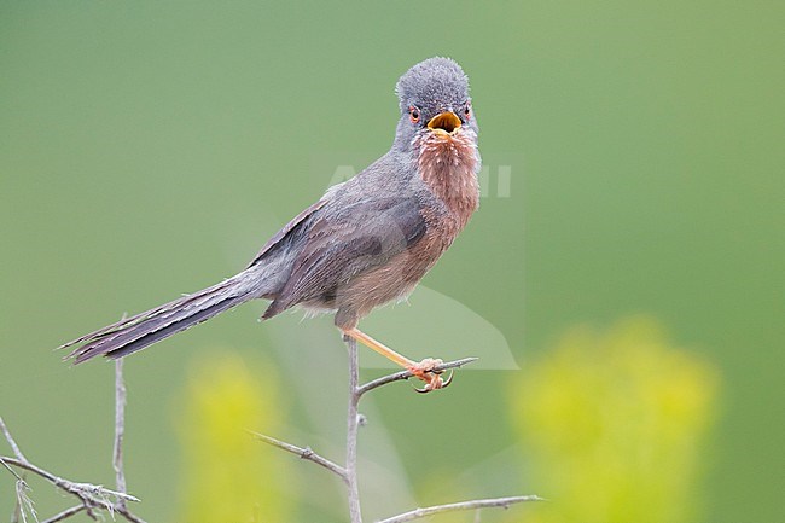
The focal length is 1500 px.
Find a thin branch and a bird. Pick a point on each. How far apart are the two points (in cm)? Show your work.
Thin branch: at (120, 430), depth: about 35.1 cm
Bird: at (350, 231), depth: about 40.1 cm
Offset across the image: about 7.1 cm
Depth offset = 40.1 - 35.1 = 5.0 cm
Straight-line distance = sqrt(offset across the image^2 + depth offset^2) = sqrt(7.1^2 + 5.0^2) = 8.7 cm
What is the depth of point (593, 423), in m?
0.26
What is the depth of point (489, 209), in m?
0.41
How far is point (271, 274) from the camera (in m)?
0.40
